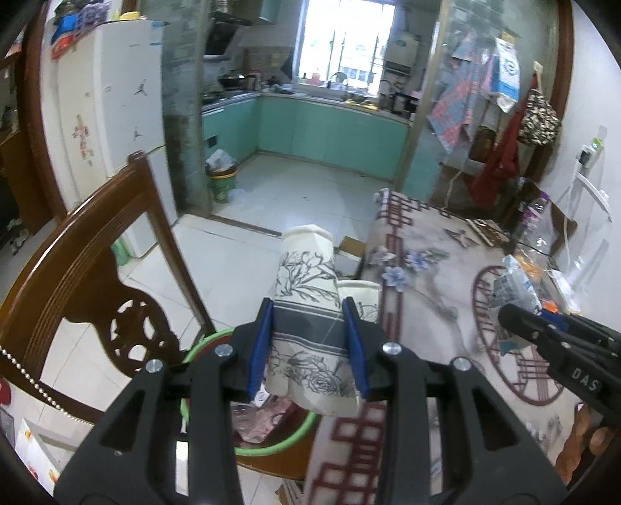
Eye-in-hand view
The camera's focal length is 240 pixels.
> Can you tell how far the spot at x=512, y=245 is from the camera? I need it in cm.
55.6 centimeters
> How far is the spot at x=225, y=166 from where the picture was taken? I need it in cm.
173.1 centimeters
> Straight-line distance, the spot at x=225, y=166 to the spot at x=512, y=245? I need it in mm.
1856 millimeters
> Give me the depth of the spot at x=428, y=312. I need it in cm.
39.8 centimeters
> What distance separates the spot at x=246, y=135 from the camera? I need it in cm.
233.1 centimeters
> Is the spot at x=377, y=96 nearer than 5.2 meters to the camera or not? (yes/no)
yes
